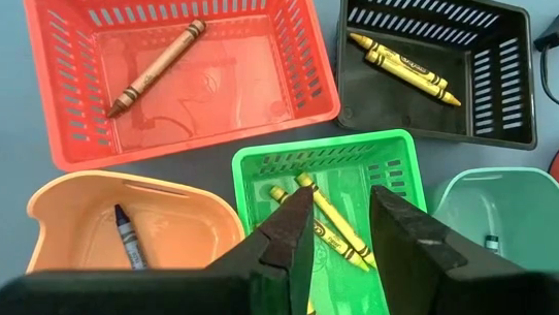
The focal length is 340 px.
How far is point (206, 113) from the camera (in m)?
0.235
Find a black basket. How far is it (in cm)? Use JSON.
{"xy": [460, 33], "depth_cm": 27.9}
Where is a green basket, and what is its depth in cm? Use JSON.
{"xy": [355, 162], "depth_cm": 25.4}
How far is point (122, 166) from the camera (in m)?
0.220
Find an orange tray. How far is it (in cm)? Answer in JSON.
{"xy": [187, 226], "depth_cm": 22.0}
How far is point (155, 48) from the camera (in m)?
0.233
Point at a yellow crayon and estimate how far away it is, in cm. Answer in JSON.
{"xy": [372, 56], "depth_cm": 26.8}
